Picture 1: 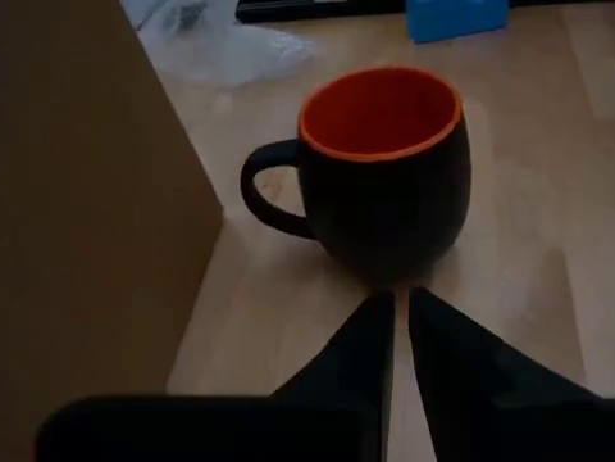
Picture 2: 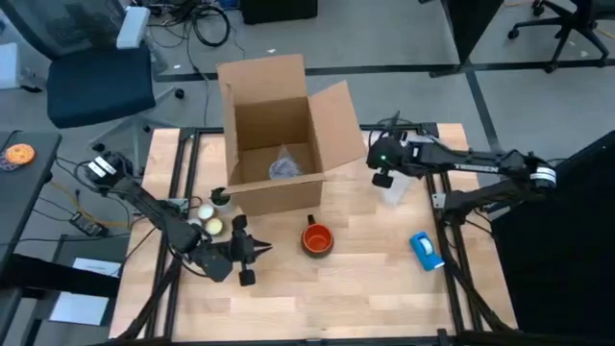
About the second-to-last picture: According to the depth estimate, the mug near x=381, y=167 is 19.2 centimetres from the camera.
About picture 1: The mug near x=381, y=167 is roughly 10.5 centimetres across.
